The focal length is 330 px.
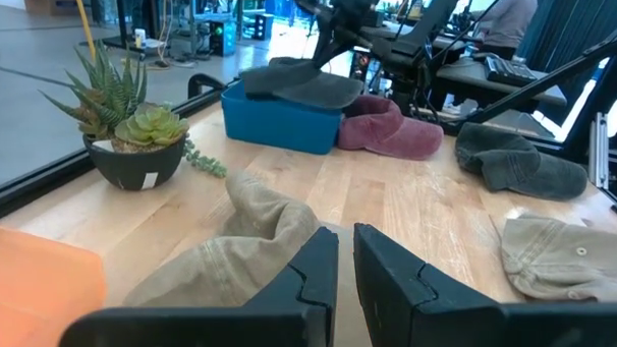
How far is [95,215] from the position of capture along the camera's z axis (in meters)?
0.324

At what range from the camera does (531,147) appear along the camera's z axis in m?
0.534

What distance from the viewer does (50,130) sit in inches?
88.29

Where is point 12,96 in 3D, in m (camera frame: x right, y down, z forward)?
(-2.358, -0.617, 2.631)

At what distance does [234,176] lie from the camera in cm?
33.8

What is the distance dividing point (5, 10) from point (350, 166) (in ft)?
23.936

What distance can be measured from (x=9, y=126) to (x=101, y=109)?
102.27 inches

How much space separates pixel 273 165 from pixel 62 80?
3565mm

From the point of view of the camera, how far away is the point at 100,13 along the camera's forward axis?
167.63 inches

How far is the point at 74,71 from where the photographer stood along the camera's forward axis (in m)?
3.361

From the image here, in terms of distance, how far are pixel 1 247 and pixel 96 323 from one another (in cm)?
25.2

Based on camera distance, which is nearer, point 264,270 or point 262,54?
point 264,270

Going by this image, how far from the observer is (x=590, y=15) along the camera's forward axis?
3.343 m

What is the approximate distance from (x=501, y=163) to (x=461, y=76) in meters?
0.593

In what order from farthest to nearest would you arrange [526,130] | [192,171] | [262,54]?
1. [262,54]
2. [526,130]
3. [192,171]

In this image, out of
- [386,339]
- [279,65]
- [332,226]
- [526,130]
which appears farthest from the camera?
[526,130]

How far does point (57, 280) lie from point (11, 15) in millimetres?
6889

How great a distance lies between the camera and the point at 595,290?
0.809 ft

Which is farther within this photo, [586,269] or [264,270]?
[586,269]

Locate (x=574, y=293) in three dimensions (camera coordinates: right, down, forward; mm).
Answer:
(211, 95, 255)

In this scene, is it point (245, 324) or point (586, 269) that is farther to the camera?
point (586, 269)

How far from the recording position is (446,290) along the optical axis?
0.203 ft

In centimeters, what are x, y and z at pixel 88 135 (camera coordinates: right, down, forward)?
(-23.1, -3.9, 34.5)
